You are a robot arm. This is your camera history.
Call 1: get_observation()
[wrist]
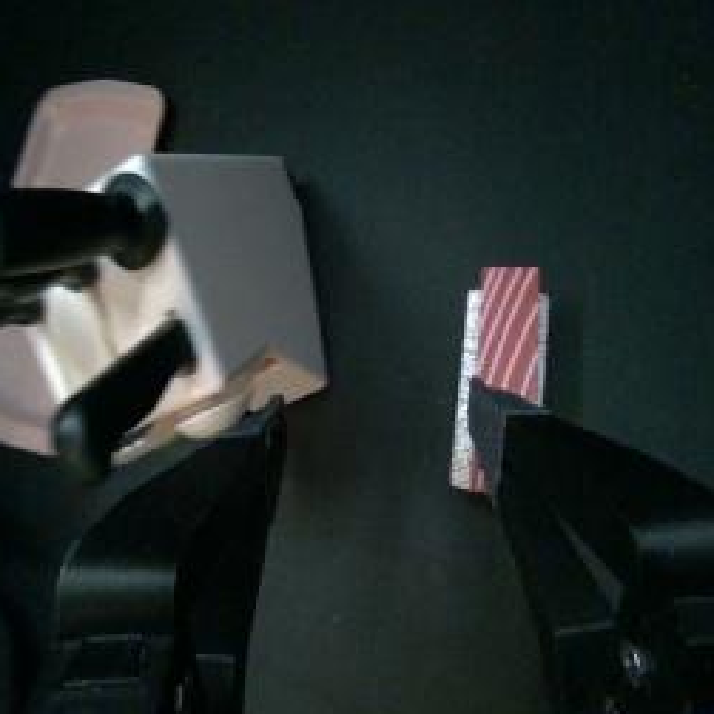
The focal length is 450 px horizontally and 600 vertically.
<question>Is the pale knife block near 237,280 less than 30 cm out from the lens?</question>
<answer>Yes.</answer>
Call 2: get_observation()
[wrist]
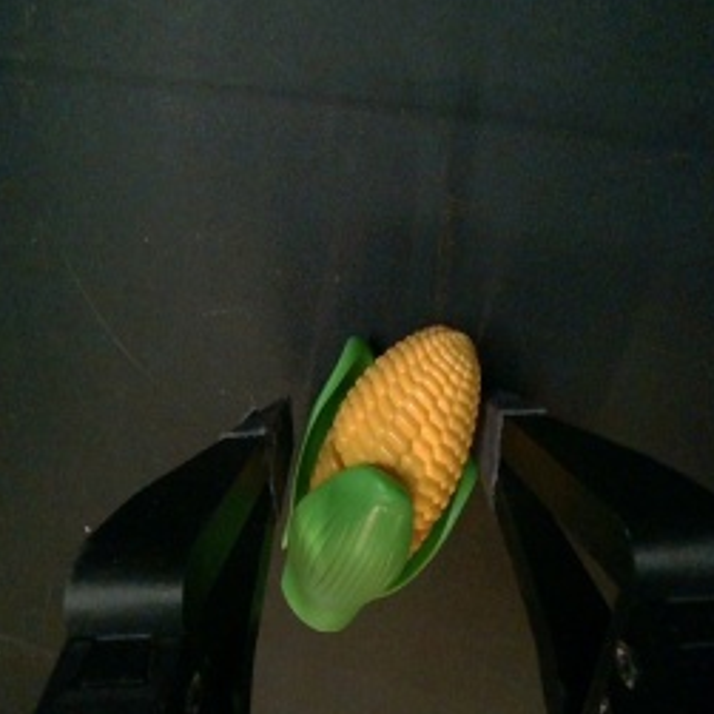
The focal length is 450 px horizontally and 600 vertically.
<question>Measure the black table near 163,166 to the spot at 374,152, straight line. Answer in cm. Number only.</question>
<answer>7.1</answer>
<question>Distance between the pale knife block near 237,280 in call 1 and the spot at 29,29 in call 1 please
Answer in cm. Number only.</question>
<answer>39.1</answer>
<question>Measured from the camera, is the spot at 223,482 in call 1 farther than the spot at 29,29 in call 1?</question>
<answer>No.</answer>
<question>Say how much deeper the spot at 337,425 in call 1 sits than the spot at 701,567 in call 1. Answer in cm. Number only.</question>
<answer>16.6</answer>
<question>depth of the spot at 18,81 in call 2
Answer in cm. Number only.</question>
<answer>15.2</answer>
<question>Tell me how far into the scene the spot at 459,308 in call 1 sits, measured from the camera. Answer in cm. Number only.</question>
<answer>22.4</answer>
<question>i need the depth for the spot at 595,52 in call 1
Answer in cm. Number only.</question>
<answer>22.1</answer>
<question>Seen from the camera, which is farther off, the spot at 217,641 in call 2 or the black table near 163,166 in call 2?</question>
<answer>black table near 163,166 in call 2</answer>
